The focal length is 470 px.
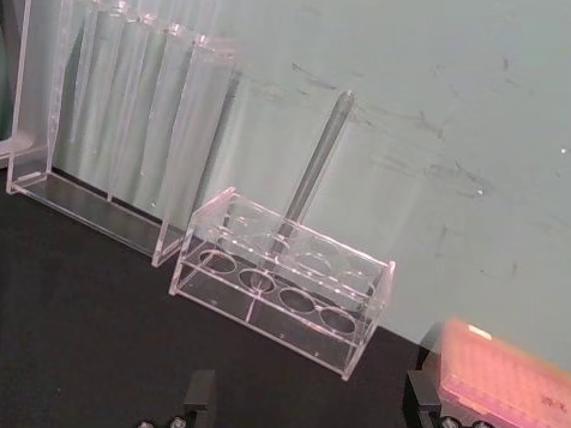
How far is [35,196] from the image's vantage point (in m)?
0.41

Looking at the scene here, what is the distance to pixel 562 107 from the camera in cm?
33.1

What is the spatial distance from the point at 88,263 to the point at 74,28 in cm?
18.9

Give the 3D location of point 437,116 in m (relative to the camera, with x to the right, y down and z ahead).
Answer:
(0.114, -0.073, 0.358)

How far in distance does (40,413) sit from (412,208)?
11.60 inches

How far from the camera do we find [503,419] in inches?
11.79

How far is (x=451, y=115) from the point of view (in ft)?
1.16

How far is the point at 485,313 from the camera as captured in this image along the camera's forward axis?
395 mm

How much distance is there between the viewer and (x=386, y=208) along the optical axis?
1.290 ft

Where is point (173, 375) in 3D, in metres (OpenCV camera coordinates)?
(-0.072, 0.104, 0.297)

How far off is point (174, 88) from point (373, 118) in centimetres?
17.0

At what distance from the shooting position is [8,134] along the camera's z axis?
19.21 inches

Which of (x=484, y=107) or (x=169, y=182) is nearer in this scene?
(x=484, y=107)

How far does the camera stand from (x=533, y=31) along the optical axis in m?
0.32

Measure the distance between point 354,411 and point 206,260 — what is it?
17.2cm

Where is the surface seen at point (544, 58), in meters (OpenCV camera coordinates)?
(0.177, -0.107, 0.325)

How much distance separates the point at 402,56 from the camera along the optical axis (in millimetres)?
352

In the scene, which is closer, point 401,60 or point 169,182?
point 401,60

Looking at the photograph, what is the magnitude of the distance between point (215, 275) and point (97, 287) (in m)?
0.09

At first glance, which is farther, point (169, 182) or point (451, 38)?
point (169, 182)

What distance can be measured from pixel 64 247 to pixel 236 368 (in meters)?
0.17
